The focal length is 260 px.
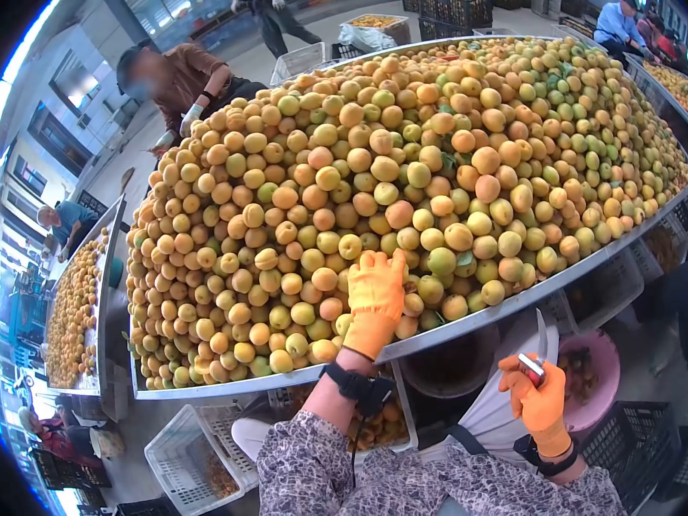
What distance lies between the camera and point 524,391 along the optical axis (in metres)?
0.209

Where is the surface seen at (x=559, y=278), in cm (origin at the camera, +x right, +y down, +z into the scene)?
(38.1, 3.8, 35.3)

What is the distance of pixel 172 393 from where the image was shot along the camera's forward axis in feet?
1.599

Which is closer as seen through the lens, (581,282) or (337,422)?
(337,422)

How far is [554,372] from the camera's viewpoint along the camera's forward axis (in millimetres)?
203

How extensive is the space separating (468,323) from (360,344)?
0.190 m

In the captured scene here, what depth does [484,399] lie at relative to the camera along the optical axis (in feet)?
1.304

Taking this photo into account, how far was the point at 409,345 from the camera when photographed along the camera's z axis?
0.412 m

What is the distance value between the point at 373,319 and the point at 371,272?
0.072 metres

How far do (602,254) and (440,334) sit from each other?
381 mm

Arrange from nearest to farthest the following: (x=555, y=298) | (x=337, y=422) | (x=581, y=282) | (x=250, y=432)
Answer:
(x=337, y=422), (x=250, y=432), (x=555, y=298), (x=581, y=282)

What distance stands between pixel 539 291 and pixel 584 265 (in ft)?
0.384

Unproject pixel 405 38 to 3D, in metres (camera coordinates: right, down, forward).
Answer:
(0.432, -1.702, 1.471)

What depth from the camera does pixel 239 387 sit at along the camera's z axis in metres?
0.456

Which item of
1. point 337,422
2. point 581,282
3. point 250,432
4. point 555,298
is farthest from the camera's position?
point 581,282

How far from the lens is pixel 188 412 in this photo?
0.655 metres

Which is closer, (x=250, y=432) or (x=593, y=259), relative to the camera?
(x=593, y=259)

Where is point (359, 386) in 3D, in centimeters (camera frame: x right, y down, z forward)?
(1.9, 17.6, 32.9)

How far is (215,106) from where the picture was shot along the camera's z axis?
3.207 feet

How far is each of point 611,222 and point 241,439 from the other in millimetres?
933

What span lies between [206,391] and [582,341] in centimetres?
107.5

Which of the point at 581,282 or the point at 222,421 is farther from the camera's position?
the point at 222,421

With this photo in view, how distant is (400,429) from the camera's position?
1.849 ft
